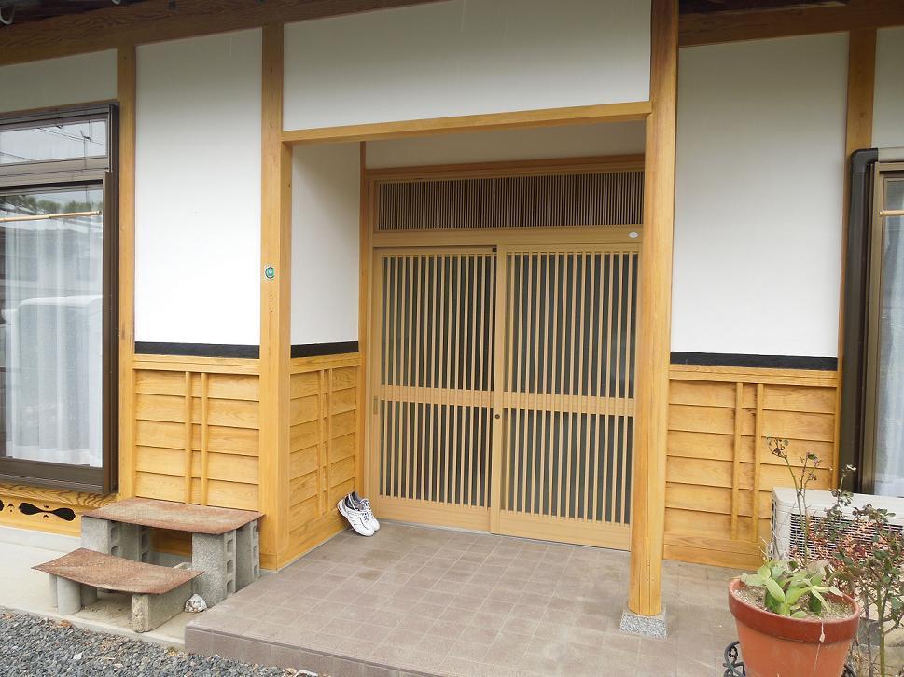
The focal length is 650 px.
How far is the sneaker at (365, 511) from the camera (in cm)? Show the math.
Edges: (354, 491), (376, 532)
Real size parallel to the image plane ≈ 30.2 cm
Size in the image = √((376 - 354)² + (532 - 491)²) = 47 px
Depth = focal length × real size / size in the image = 650 × 30.2 / 47 = 417.7 cm
